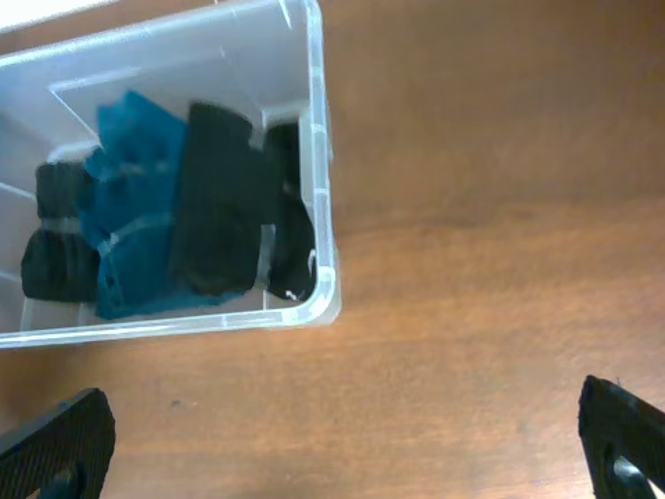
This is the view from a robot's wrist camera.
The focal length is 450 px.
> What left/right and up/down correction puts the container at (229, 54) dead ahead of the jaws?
9.4 centimetres to the left; 6.1 centimetres up.
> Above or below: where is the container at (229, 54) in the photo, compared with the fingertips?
Above.
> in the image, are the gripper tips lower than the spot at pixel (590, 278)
Yes.
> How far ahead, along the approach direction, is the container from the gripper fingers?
39.0 centimetres.
